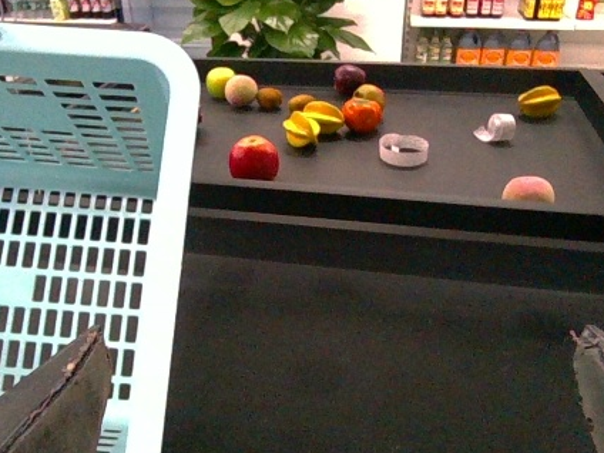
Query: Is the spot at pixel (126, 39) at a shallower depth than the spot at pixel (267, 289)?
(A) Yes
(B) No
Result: (A)
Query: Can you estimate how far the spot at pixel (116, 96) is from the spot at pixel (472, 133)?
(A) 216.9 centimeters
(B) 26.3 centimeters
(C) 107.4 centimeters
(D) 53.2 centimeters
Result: (C)
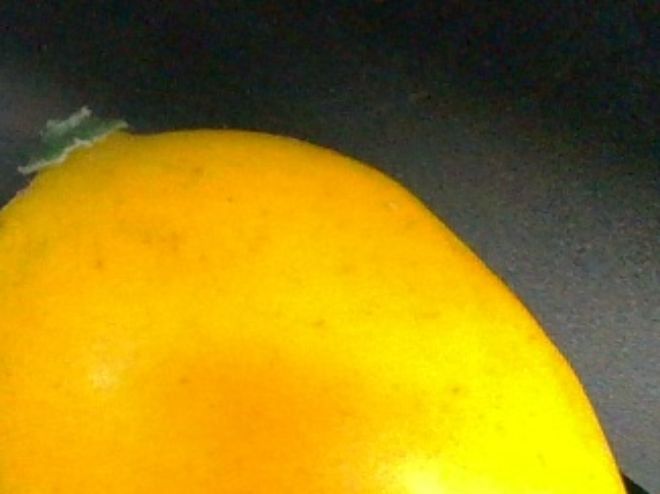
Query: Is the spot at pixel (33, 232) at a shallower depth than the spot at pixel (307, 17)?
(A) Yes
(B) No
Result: (A)
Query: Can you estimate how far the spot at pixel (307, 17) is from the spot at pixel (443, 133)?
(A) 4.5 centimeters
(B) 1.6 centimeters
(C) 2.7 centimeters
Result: (C)
